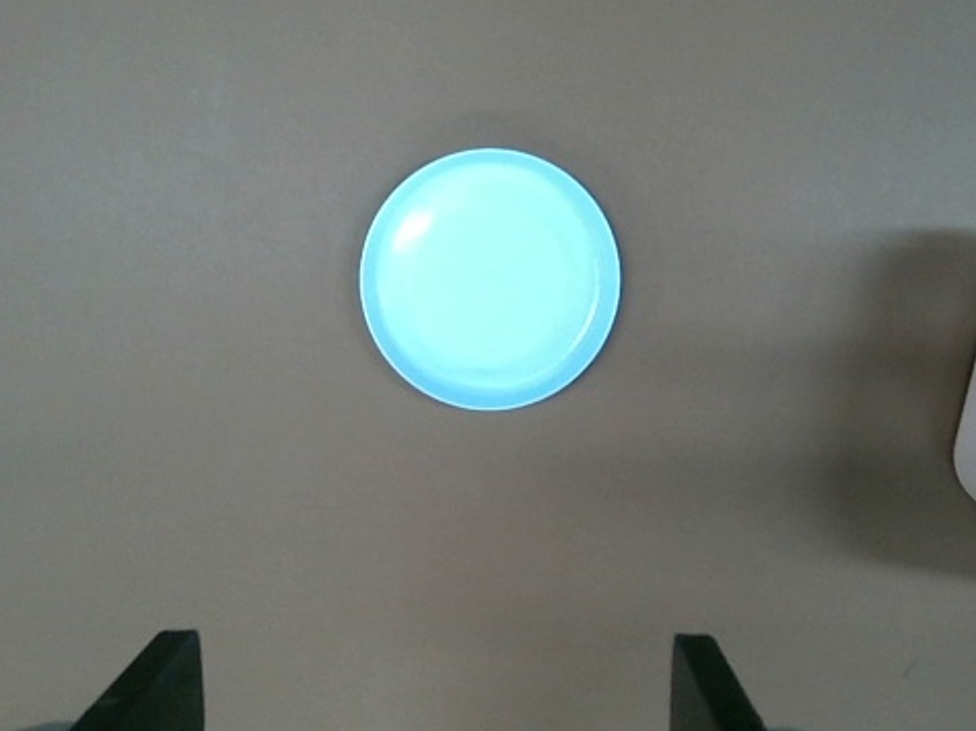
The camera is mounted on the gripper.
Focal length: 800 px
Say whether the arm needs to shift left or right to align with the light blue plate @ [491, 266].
Right!
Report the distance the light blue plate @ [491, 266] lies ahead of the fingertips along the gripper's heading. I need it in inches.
Roughly 16.9 in ahead of the tips.
